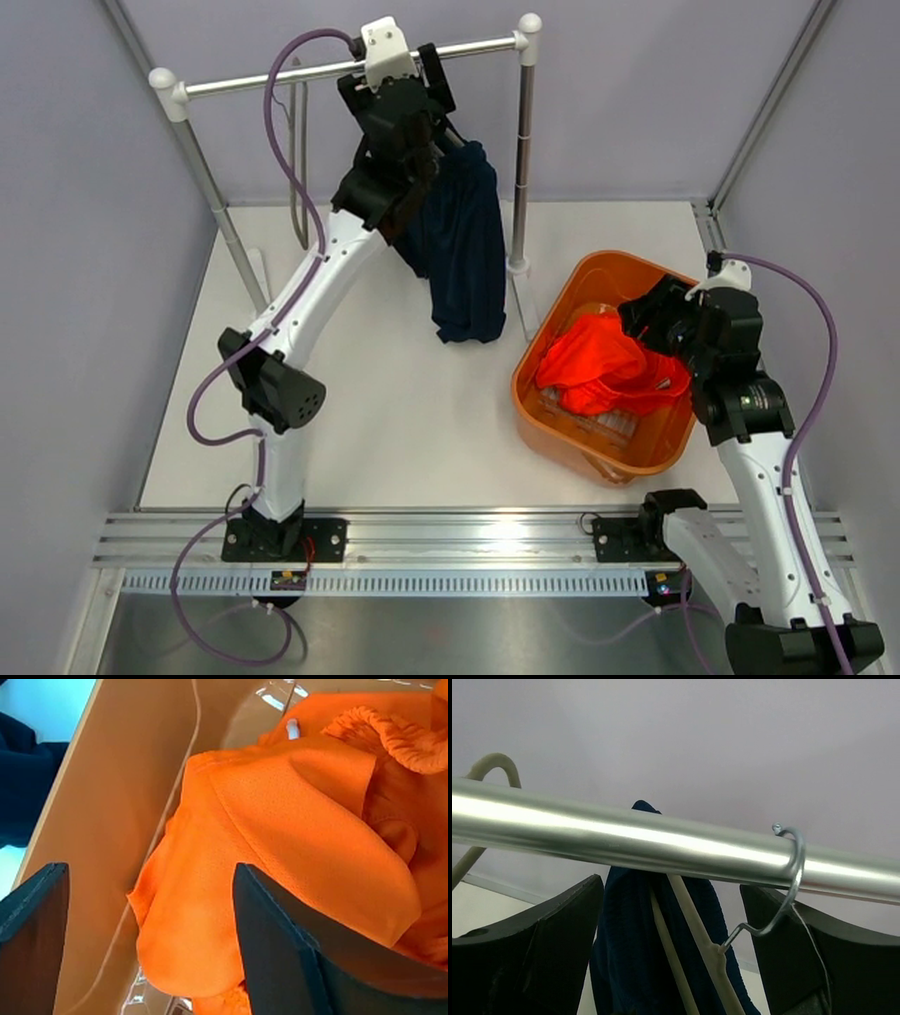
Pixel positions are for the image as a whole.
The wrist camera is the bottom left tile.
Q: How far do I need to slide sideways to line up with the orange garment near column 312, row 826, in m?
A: Right: 0.080 m
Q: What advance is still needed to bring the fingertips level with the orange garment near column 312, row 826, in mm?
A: 79 mm
